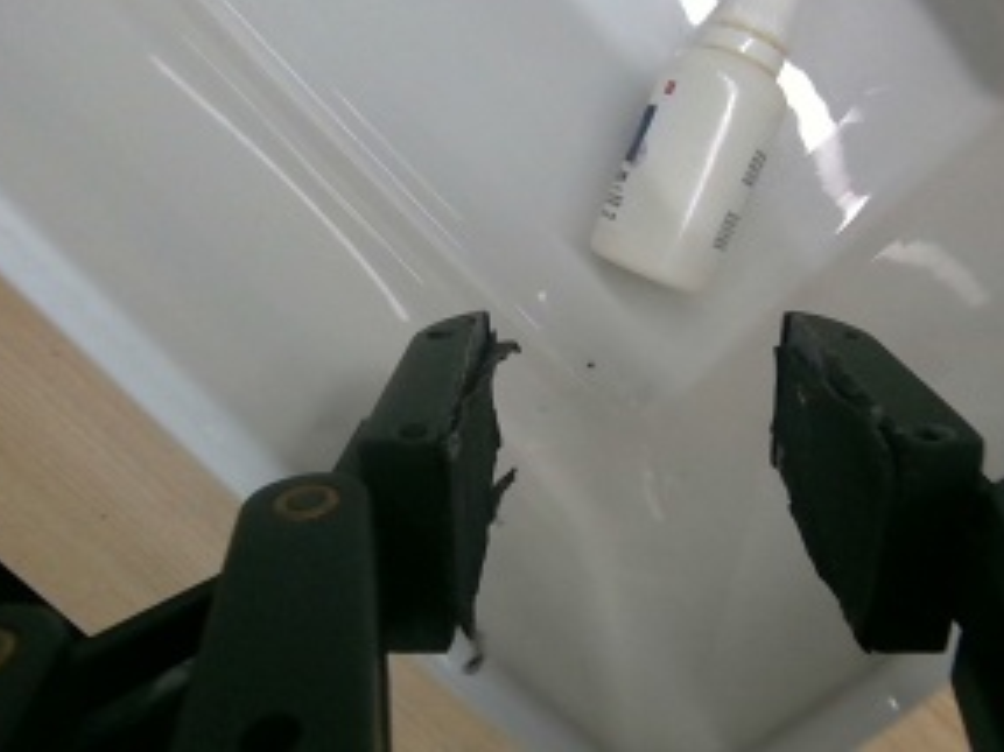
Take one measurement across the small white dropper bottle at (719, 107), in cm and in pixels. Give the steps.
Actual span: about 2.8 cm
Endpoints: (661, 81), (775, 133)
Span in the image = sqrt((775 - 661)^2 + (133 - 81)^2) = 125 px
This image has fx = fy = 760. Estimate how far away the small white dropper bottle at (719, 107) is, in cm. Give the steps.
Depth = focal length * actual span / span in the image = 760 * 2.8 / 125 = 17.0 cm
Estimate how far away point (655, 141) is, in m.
0.170
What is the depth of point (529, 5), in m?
0.190
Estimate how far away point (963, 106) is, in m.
0.193
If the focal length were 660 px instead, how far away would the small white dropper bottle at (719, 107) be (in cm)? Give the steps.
Depth = focal length * actual span / span in the image = 660 * 2.8 / 125 = 14.8 cm
